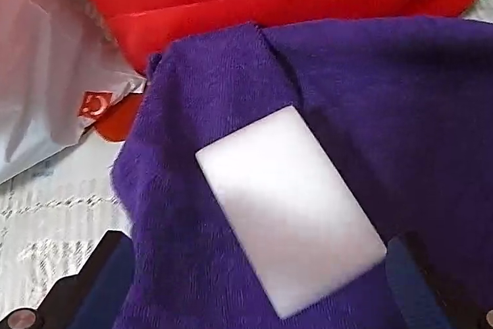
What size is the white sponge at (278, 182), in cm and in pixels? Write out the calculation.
Physical size ≈ 8.0 cm
Edges: (248, 125), (336, 290)
Size in pixels = √((336 - 248)² + (290 - 125)²) = 187 px
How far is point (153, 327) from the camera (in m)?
0.144
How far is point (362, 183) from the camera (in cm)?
19.6
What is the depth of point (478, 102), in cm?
20.9
